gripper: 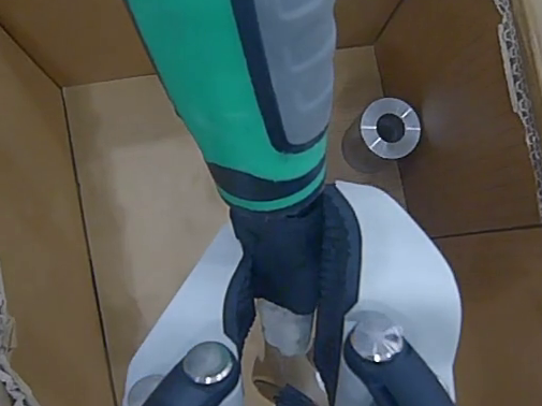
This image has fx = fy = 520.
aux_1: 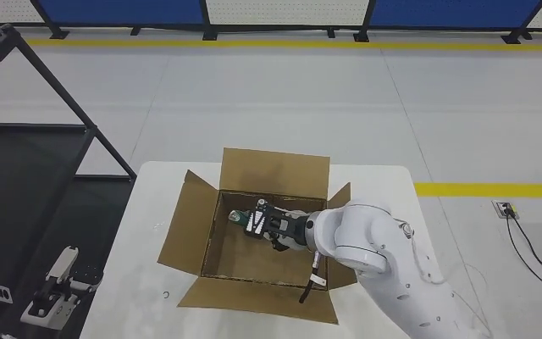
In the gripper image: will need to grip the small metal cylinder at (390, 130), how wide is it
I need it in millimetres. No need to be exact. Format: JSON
{"value_mm": 36}
